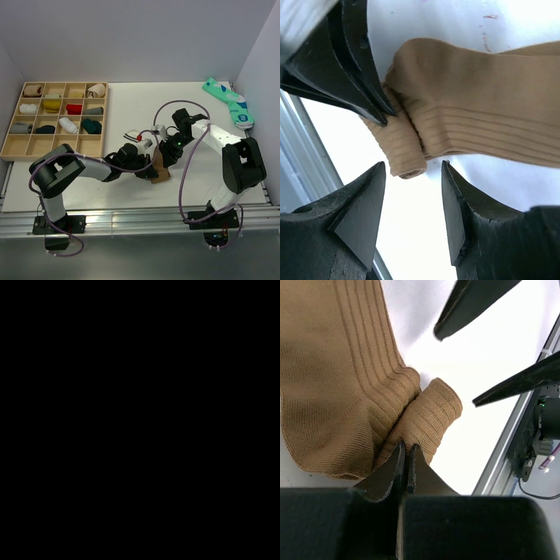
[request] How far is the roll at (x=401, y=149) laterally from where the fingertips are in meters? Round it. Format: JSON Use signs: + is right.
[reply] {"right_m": -0.01}
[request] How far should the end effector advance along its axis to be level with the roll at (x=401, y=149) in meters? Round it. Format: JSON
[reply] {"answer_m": 0.03}
